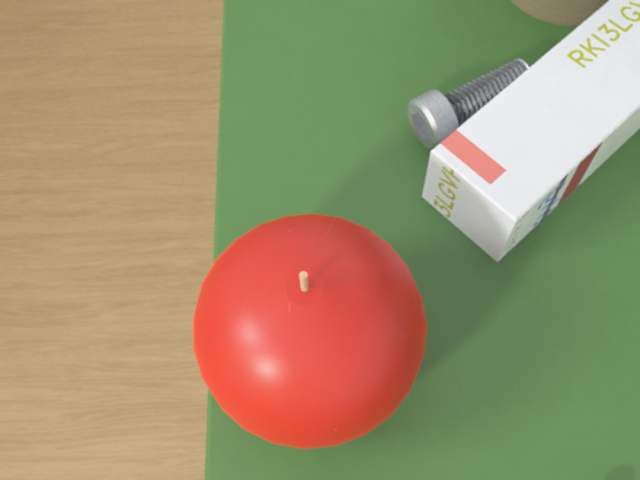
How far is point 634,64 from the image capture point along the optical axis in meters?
0.309

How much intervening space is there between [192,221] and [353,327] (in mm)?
887

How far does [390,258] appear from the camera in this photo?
9.68 inches

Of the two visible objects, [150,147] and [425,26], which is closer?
[425,26]

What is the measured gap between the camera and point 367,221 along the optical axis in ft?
1.061

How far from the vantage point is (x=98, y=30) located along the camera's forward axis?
1.256m

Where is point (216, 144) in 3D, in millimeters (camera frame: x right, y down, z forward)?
(-161, -149, 1147)

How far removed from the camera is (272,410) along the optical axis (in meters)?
0.229

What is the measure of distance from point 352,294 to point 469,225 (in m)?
0.099

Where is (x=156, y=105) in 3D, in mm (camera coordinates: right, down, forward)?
(-263, -216, 1183)

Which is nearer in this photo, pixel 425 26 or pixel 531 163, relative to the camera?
pixel 531 163

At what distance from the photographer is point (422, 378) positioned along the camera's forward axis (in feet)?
0.957

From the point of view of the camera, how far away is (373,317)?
0.752ft

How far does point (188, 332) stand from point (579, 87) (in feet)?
2.583

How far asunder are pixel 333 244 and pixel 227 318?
0.135ft

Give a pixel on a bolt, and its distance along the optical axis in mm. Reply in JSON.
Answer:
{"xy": [458, 103], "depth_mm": 326}

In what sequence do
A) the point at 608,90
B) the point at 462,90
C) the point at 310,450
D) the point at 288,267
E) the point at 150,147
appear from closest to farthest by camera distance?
the point at 288,267 → the point at 310,450 → the point at 608,90 → the point at 462,90 → the point at 150,147

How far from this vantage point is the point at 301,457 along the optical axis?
280 mm
